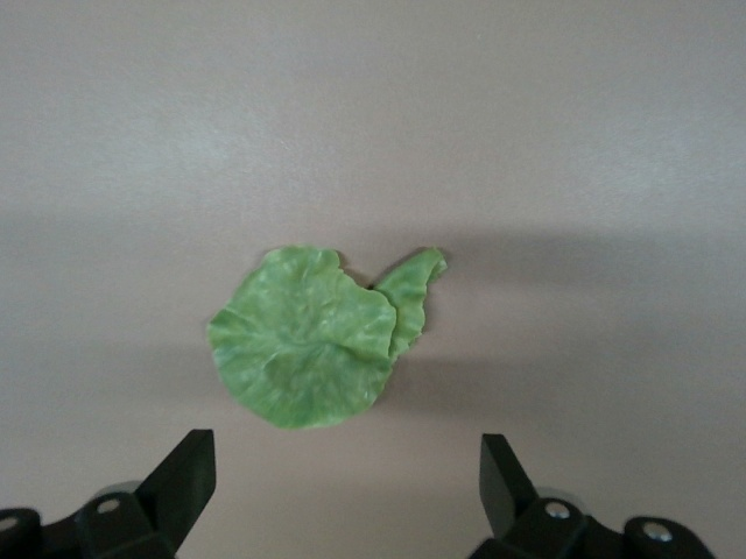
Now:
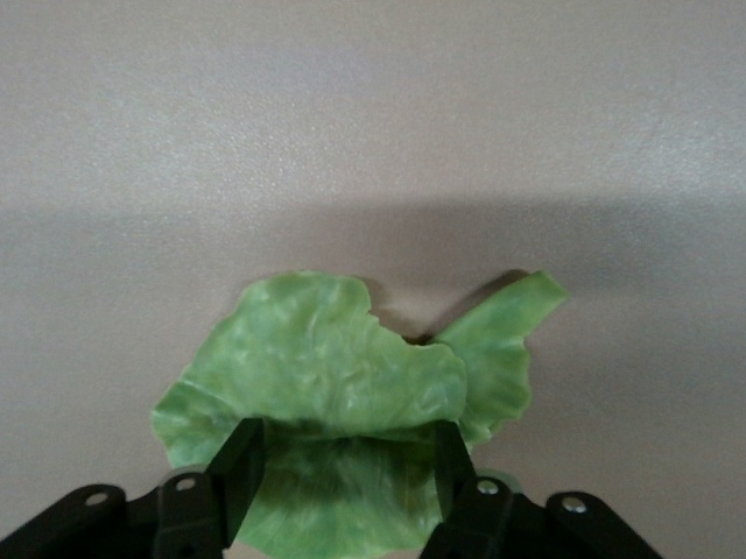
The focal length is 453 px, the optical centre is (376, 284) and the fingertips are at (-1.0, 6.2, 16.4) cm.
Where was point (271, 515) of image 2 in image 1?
[274, 390]
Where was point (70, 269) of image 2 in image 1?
[161, 238]
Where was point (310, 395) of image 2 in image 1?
[302, 317]
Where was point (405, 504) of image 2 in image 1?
[356, 386]
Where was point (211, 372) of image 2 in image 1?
[244, 302]
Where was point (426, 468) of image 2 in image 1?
[369, 364]
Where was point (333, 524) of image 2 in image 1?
[311, 400]
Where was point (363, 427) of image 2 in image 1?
[332, 337]
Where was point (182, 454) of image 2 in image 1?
[223, 352]
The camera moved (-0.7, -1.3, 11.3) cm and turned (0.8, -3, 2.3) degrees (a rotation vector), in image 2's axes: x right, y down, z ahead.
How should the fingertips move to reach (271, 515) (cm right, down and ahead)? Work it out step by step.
Match in image 1: (274, 390)
Lens distortion: small
Without the rotation = (274, 390) rotated by (-0.8, 3, -2.3) degrees = (303, 399)
Disparity in y = 399 - 515 = -116 px
Pixels from centre = 399 - 284 = 115 px
Depth = (focal length * move down - pixels from centre * move ahead) / disparity = (453 * (-1.3) - 115 * 11.3) / (-116) = (-588.9 - 1299.5) / (-116) = -1888.4 / (-116) = 16.3 cm
Right of the camera = (x - centre x) * depth / focal length = (271 - 376) * 16.3 / 453 = -3.8 cm
Down from the camera = (y - centre y) * depth / focal length = (515 - 284) * 16.3 / 453 = 8.3 cm
Offset = (right, down, depth) - fingertips = (-3.8, 8.3, 16.3) - (-1.0, 6.2, 16.4) = (-2.8, 2.1, -0.1) cm
Would the fingertips close on that exact spot? no
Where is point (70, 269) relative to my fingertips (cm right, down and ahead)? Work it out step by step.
Match in image 1: (161, 238)
Lens distortion: small
Without the rotation = (161, 238) rotated by (-0.8, 3, -2.3) degrees = (188, 253)
Disparity in x = 188 - 70 = 118 px
Pixels from centre = 188 - 376 = -188 px
Depth = (focal length * move right - pixels from centre * move ahead) / disparity = (453 * (-0.7) - (-188) * 11.3) / 118 = (-317.1 - (-2124.4)) / 118 = 1807.3 / 118 = 15.3 cm
Right of the camera ≈ -10.5 cm
Down from the camera ≈ -0.5 cm
Offset = (right, down, depth) - fingertips = (-10.5, -0.5, 15.3) - (-1.0, 6.2, 16.4) = (-9.5, -6.7, -1.1) cm
Would the fingertips close on that exact spot? no
